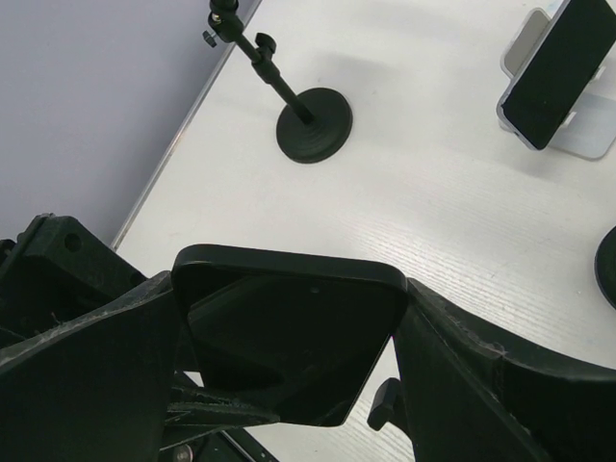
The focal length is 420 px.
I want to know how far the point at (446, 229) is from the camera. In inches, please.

19in

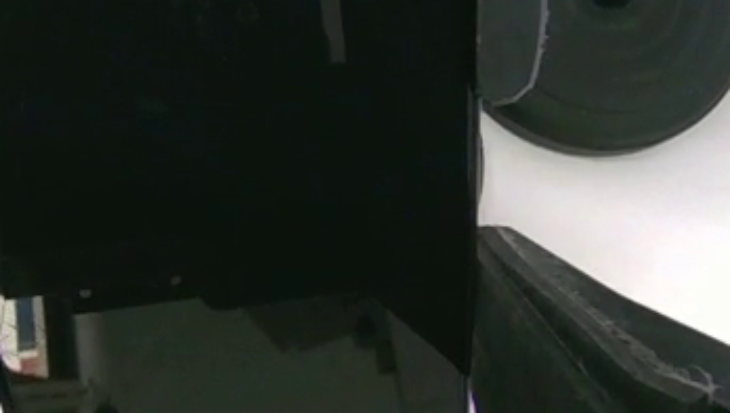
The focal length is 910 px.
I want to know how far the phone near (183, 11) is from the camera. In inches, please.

4in

